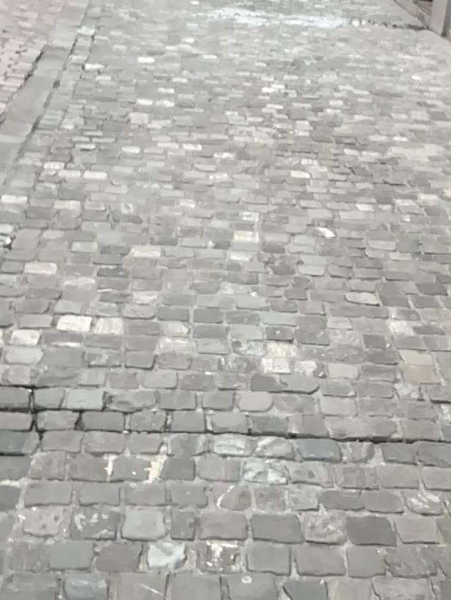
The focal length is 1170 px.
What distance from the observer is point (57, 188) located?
4.28 meters

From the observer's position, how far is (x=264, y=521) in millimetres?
2491

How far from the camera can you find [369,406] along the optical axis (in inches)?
118

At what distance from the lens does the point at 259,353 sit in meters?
3.23

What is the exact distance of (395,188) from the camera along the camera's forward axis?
4725mm

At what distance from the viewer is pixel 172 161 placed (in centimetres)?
470

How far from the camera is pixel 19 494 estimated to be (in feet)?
8.29

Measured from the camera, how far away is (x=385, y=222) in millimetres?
4339

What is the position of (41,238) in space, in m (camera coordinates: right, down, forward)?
(-0.60, -0.20, 3.85)

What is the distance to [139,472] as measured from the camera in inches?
104
